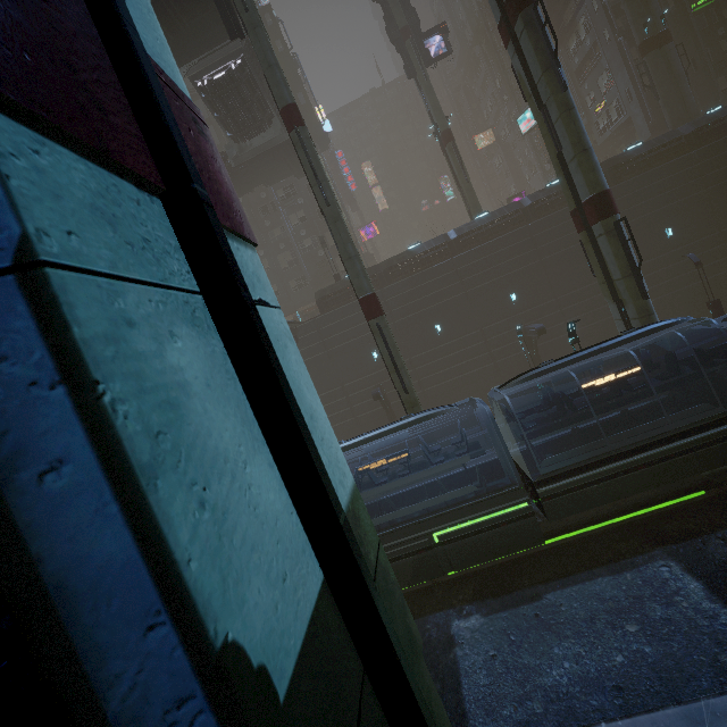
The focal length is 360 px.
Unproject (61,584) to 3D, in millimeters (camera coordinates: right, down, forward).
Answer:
(-746, 546, 899)

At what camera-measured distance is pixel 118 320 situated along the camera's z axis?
1.15 metres

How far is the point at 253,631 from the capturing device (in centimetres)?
118

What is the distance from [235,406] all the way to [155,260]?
684 mm

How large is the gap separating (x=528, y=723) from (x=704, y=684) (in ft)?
12.2

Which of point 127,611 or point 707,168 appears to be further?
point 707,168

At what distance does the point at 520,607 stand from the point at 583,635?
6.21 ft

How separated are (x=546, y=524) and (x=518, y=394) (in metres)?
16.8

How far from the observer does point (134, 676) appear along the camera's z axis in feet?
3.06

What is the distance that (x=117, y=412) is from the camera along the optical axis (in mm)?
1013

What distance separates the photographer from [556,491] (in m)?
11.5

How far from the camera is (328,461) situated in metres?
2.50

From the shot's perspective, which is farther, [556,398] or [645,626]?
[556,398]

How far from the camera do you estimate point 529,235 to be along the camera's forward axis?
27688 millimetres

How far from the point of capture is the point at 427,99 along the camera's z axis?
100 ft

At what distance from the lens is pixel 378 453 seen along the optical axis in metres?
28.6

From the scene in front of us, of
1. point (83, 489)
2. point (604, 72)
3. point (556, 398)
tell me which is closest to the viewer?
point (83, 489)

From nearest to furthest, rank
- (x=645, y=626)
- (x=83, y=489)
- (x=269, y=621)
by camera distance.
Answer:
(x=83, y=489), (x=269, y=621), (x=645, y=626)

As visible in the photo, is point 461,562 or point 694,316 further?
point 694,316

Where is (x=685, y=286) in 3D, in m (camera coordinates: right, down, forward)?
(23.63, -5.63, 26.67)

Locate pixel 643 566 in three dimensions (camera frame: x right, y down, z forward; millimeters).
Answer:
(8305, 6014, 10781)

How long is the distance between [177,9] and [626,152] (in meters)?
30.9

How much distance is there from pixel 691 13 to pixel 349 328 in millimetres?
42720
